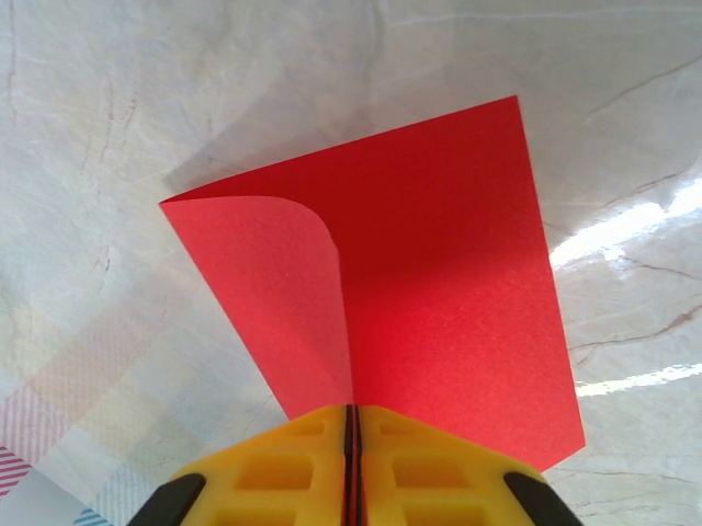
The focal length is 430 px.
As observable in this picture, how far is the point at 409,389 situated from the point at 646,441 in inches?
2.43

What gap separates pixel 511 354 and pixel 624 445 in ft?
0.14

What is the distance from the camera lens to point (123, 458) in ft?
1.07

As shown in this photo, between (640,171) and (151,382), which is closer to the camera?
(640,171)

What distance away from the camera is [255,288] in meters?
0.13

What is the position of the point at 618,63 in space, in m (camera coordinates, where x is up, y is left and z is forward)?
(0.031, -0.042, 0.066)

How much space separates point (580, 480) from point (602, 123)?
0.363ft

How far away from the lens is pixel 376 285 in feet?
0.34

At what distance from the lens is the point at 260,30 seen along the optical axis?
0.09 metres

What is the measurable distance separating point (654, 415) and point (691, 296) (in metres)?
0.04

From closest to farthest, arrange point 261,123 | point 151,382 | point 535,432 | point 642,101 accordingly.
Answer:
point 642,101 < point 261,123 < point 535,432 < point 151,382

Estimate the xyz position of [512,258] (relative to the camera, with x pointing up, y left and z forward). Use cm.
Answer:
(0.1, -3.5, 9.1)

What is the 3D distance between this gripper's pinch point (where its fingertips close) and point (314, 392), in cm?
6.1

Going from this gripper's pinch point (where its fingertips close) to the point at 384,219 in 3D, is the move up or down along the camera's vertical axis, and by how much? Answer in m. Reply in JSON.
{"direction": "up", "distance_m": 0.045}

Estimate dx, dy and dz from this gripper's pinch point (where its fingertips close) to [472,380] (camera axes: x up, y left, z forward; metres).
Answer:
(0.005, -0.031, 0.019)

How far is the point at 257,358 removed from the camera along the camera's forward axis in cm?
15.7

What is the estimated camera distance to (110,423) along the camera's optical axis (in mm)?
285

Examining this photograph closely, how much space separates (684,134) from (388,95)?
49 mm

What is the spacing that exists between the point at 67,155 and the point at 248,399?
0.11 metres

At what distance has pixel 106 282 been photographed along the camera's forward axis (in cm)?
17.0

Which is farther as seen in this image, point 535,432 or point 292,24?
point 535,432

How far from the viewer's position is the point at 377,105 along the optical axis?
0.09 meters

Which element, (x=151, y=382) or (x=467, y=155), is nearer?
(x=467, y=155)

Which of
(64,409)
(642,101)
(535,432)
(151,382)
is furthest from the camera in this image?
(64,409)

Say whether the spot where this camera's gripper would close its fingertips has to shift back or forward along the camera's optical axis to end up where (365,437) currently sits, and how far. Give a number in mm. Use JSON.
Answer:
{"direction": "back", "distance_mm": 19}

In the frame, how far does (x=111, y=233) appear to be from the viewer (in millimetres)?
148

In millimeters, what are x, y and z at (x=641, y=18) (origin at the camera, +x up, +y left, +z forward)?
(36, -43, 62)
